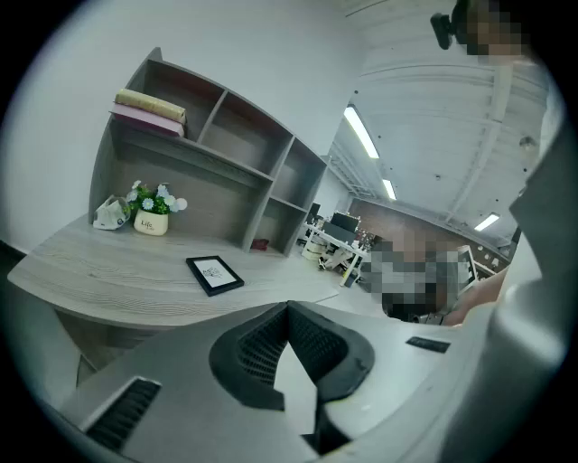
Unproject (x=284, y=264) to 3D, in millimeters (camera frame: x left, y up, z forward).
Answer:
(28, -162, 652)

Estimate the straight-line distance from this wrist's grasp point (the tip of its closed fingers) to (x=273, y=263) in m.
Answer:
0.515

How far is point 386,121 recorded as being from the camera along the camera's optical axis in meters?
1.639

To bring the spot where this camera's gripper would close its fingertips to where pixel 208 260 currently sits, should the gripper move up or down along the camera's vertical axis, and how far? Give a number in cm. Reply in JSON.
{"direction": "down", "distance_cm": 4.2}

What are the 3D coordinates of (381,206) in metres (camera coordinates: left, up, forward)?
(-3.529, 0.949, 4.622)

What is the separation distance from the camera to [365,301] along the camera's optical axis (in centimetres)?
217.0

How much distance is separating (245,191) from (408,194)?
4995 millimetres

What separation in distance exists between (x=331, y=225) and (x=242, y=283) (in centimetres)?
277.3

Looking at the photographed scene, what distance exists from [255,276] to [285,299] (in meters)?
0.134

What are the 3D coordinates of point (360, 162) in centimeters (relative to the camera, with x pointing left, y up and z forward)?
(-189.9, 184.7, 317.7)

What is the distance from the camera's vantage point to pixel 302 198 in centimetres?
76.8

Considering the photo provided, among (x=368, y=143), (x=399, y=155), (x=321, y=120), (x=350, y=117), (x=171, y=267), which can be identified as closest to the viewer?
(x=171, y=267)

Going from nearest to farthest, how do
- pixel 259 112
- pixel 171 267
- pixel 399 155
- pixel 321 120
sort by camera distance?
1. pixel 171 267
2. pixel 259 112
3. pixel 321 120
4. pixel 399 155

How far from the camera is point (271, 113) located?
1.744 feet

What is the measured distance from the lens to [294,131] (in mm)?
636

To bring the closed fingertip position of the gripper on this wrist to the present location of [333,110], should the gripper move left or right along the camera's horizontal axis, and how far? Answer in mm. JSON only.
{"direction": "right", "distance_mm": 287}

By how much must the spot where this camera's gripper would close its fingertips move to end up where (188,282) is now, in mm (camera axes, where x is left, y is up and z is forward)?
(263, -76, 174)

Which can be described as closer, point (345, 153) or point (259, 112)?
point (259, 112)

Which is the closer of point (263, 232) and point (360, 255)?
point (263, 232)

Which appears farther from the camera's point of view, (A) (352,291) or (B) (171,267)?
(A) (352,291)

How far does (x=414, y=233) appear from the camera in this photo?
373.5 cm

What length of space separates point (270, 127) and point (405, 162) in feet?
11.205

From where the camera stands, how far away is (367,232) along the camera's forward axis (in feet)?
8.599

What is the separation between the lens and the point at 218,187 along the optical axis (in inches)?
21.28

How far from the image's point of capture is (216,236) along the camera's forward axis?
61.1 cm

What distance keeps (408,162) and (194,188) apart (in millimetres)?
3743

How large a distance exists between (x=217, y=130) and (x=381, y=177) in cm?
425.1
